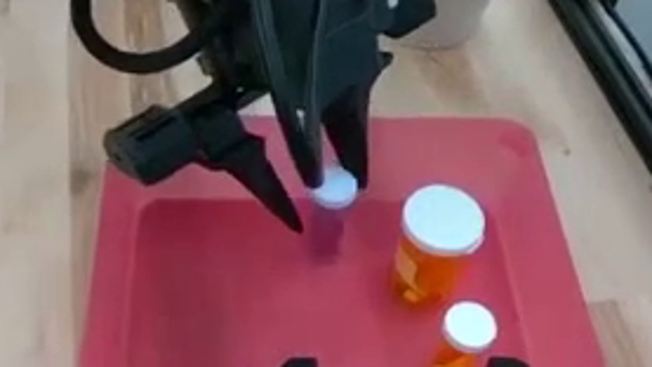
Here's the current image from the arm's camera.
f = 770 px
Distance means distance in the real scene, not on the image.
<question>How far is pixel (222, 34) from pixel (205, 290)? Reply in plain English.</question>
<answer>The distance of pixel (222, 34) from pixel (205, 290) is about 17.2 centimetres.</answer>
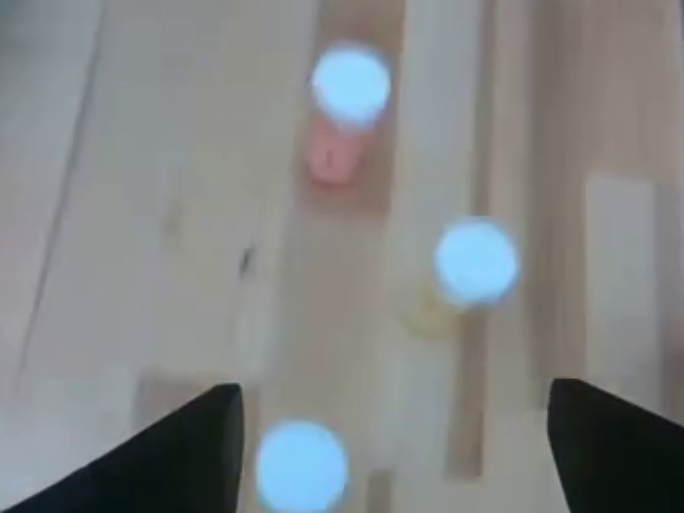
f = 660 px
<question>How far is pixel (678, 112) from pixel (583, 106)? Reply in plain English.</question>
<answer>The distance of pixel (678, 112) from pixel (583, 106) is about 4.9 centimetres.</answer>
